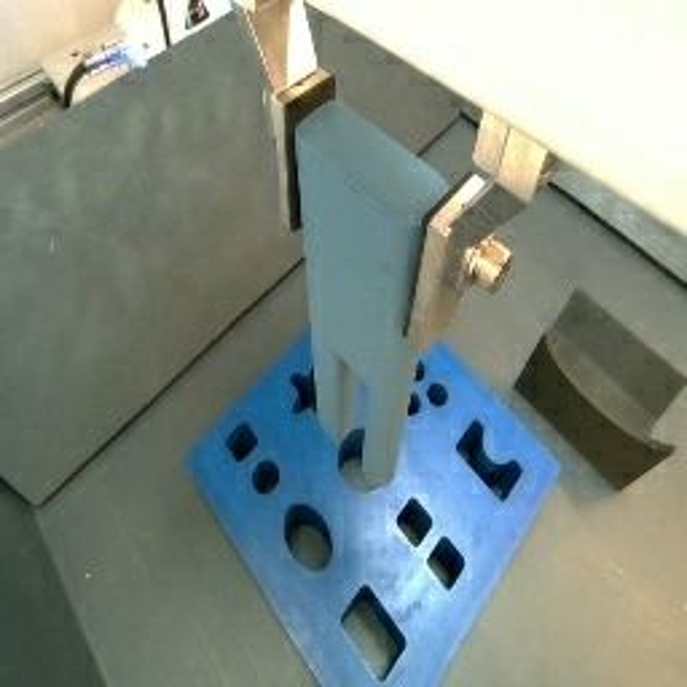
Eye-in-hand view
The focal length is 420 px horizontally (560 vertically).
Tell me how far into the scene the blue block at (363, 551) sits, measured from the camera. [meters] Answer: Roughly 0.329 meters
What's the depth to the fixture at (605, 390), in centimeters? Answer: Roughly 37.6 centimeters
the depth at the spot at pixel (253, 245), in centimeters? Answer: Roughly 47.1 centimeters
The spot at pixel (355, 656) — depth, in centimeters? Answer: Roughly 30.0 centimeters
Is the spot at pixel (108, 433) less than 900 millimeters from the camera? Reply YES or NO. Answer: YES
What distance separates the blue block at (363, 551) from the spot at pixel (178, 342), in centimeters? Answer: Roughly 24.7 centimeters
